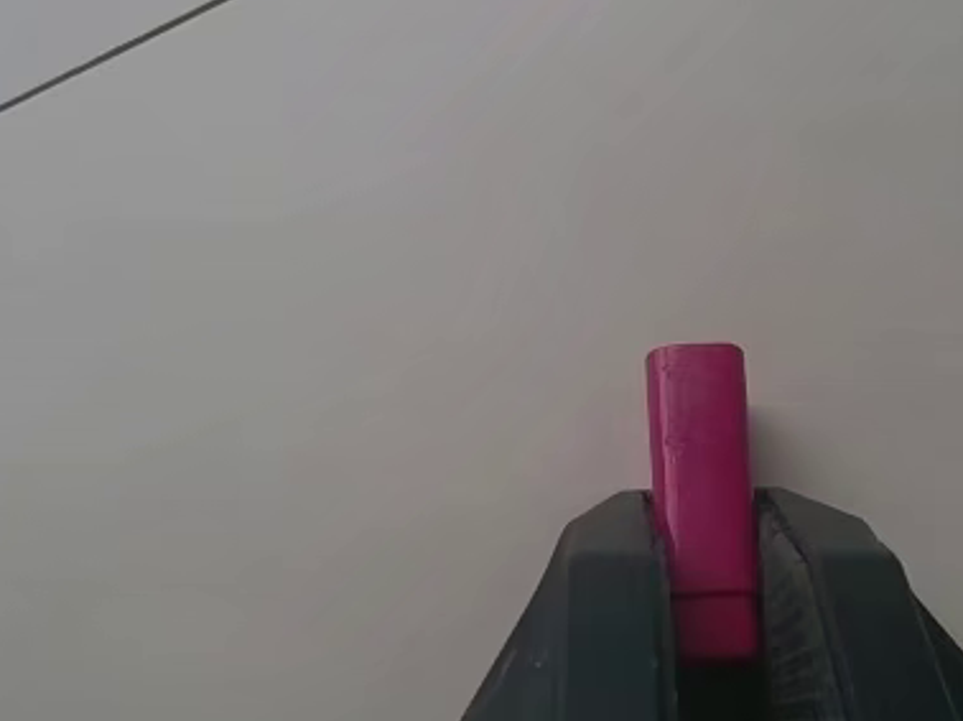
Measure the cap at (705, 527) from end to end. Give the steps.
Real size ≈ 3.1 cm
Edge pixels: (693, 346), (714, 661)
Size in the image = √((714 - 693)² + (661 - 346)²) = 316 px
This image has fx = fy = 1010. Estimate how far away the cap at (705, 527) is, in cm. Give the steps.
Distance = focal length × real size / size in the image = 1010 × 3.1 / 316 = 9.9 cm
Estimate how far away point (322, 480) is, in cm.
11.0
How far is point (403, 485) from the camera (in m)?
0.11
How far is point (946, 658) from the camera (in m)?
0.07
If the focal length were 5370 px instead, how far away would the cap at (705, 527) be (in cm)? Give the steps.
Distance = focal length × real size / size in the image = 5370 × 3.1 / 316 = 52.7 cm
